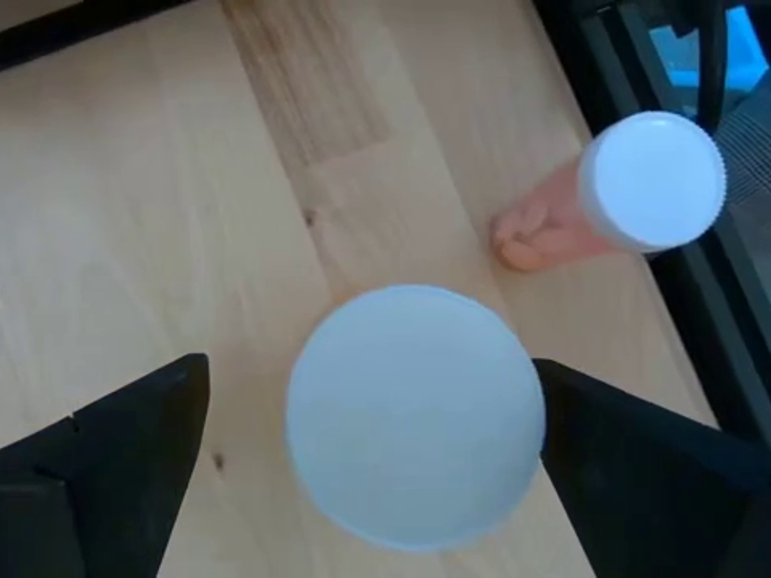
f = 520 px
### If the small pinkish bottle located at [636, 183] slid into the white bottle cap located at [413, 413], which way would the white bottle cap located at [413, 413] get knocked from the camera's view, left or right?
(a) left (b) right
(a) left

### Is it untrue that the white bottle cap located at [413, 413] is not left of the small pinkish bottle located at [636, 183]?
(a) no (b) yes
(b) yes

